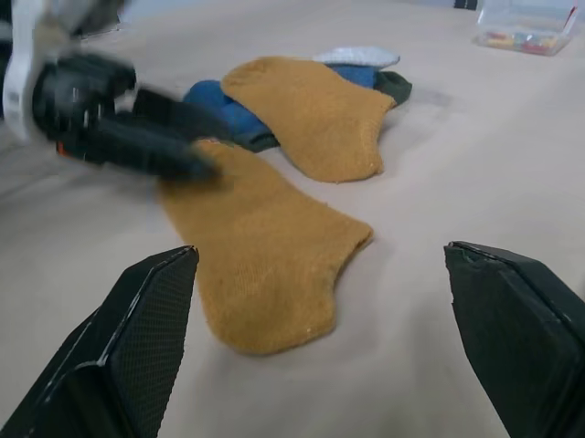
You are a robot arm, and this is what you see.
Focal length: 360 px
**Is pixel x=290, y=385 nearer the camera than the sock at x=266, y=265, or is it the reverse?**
pixel x=290, y=385

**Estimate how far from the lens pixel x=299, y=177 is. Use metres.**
0.244 m

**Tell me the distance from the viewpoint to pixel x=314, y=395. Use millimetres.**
131 mm

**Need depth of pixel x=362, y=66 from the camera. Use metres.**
0.300 m

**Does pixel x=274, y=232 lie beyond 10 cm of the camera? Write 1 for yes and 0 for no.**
1

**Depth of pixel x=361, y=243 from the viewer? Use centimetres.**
18.7 cm

